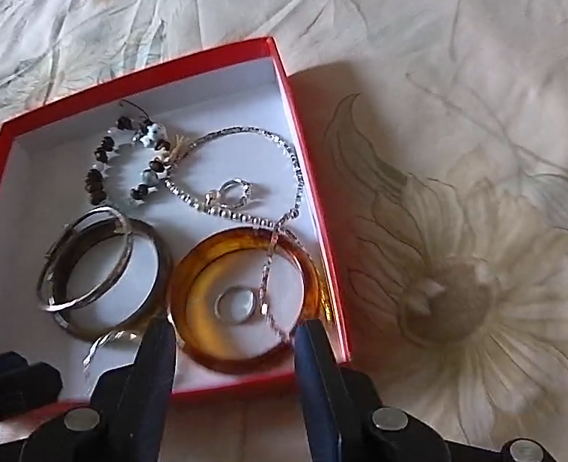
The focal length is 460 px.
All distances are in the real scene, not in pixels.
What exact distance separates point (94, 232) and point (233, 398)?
13.3cm

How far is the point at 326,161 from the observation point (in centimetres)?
25.0

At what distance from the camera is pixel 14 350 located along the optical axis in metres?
0.229

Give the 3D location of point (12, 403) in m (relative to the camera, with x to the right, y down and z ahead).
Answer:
(-0.101, 0.067, 0.145)

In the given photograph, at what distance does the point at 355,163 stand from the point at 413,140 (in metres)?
0.035

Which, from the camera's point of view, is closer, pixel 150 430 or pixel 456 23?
pixel 150 430

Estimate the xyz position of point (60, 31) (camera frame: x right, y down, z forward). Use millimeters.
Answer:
(-255, -231, 453)

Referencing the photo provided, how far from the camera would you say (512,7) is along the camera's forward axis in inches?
10.48

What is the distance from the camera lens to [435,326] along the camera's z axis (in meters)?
0.189

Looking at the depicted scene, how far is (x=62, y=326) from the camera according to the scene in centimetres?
22.7

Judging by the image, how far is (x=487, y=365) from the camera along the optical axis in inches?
6.86

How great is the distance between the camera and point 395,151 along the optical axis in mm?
241

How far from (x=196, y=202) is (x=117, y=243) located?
0.052 m

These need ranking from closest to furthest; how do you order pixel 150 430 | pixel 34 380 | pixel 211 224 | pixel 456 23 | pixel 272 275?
1. pixel 150 430
2. pixel 34 380
3. pixel 272 275
4. pixel 211 224
5. pixel 456 23

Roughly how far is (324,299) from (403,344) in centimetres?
4.3

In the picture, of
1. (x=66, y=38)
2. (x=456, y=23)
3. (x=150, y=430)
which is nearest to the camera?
(x=150, y=430)

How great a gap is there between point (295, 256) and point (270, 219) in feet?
0.100

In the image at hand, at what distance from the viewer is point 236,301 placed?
0.735ft

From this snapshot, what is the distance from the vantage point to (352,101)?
266 mm

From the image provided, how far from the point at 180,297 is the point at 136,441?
15.2 centimetres

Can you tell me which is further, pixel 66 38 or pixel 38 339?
pixel 66 38

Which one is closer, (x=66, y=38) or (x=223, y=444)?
(x=223, y=444)

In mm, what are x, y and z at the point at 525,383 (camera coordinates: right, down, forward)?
(101, 63, 165)
